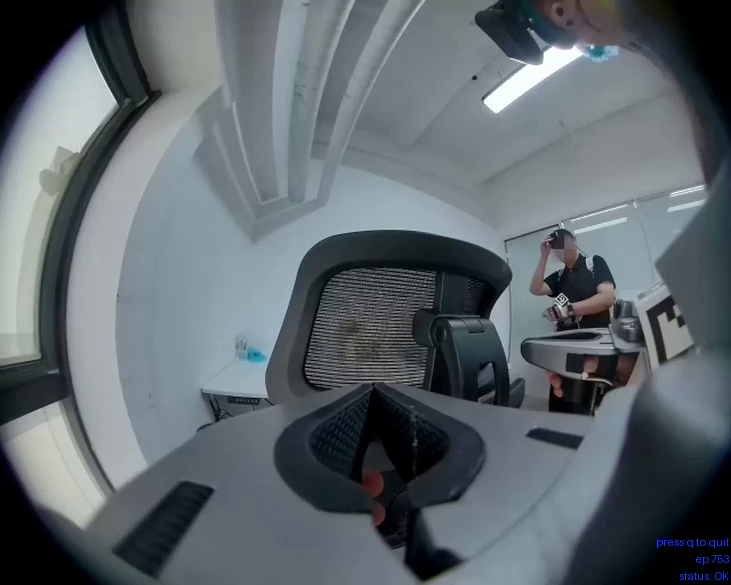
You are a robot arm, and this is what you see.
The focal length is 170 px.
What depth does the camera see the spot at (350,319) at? Roughly 16.2 centimeters.
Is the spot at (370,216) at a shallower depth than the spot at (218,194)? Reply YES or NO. NO.
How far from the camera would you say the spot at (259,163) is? Roughly 82.1 centimeters.
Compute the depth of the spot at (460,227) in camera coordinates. Roughly 194.0 centimeters.
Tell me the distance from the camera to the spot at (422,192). Roughly 173.7 centimeters.
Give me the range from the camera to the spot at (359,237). Roughly 13.2 centimeters.
